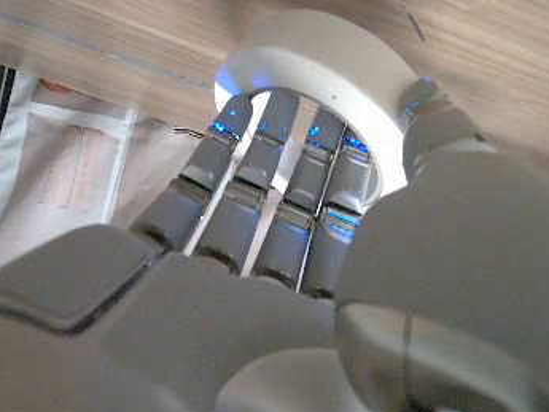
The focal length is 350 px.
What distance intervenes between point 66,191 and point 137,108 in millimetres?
184

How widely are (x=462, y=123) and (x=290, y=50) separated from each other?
6.5cm

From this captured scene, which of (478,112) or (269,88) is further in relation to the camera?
(478,112)

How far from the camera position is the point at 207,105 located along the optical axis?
1.362 feet

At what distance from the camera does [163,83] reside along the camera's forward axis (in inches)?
15.36

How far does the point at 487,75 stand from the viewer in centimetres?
18.4

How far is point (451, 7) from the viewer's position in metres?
0.146

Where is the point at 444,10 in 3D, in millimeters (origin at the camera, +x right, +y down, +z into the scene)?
(74, -78, 149)

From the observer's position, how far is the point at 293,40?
0.430 ft

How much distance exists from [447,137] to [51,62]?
1.689 ft

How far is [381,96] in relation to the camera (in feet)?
0.412

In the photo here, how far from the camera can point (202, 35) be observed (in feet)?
0.803

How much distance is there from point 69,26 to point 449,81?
31.3cm

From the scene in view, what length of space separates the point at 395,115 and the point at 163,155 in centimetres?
54.4

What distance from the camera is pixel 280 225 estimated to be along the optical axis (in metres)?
0.121

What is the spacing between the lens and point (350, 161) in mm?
137

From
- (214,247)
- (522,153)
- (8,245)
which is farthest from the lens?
(8,245)

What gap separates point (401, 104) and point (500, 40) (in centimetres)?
7.3

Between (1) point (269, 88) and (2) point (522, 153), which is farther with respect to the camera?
(2) point (522, 153)

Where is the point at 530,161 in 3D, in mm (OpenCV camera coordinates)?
(205, -33, 275)

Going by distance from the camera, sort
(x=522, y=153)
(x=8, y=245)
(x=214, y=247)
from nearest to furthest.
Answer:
(x=214, y=247) < (x=522, y=153) < (x=8, y=245)

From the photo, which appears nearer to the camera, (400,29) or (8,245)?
(400,29)

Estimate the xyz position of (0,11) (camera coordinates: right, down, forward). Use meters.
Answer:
(-0.254, -0.167, 0.333)
